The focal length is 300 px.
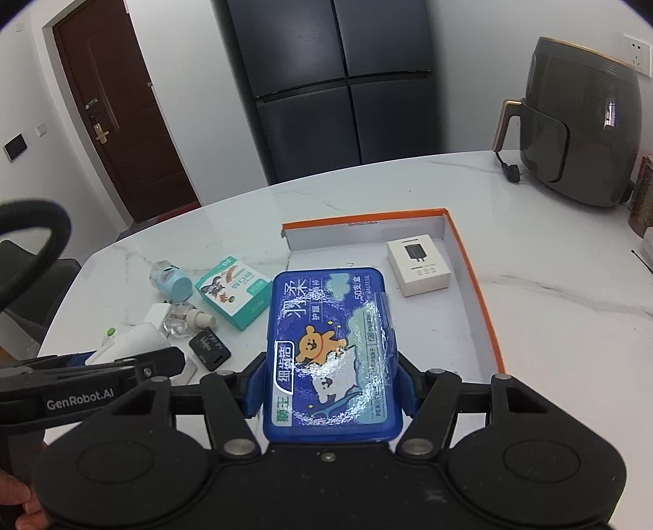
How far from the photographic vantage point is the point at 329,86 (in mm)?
1096

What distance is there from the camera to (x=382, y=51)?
0.995 m

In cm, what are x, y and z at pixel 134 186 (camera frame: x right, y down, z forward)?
(-159.4, -81.7, 202.8)

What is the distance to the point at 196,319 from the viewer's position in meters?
0.355

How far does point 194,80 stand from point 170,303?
1074mm

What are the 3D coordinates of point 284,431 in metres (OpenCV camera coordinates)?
(-0.016, 0.053, 0.101)

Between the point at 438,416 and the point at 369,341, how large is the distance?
0.182 ft

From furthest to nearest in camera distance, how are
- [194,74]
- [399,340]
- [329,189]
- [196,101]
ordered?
1. [196,101]
2. [194,74]
3. [329,189]
4. [399,340]

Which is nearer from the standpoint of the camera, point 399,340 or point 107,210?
point 399,340

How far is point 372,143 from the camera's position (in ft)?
4.247

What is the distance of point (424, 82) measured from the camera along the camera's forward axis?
1.100 metres

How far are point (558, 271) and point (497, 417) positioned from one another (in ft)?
1.245

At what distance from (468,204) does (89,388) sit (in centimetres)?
52.8

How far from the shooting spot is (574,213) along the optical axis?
399 millimetres

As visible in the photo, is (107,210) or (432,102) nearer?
(432,102)

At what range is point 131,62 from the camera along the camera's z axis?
1331 millimetres

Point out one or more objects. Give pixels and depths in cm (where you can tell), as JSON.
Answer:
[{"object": "small white box", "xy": [418, 265], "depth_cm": 34.2}, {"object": "white plug", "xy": [135, 338], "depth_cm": 15.9}, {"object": "blue box", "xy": [331, 347], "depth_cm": 12.1}, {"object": "tray", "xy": [482, 306], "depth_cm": 26.8}, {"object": "air fryer", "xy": [580, 135]}]

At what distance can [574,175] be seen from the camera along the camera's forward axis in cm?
37.0
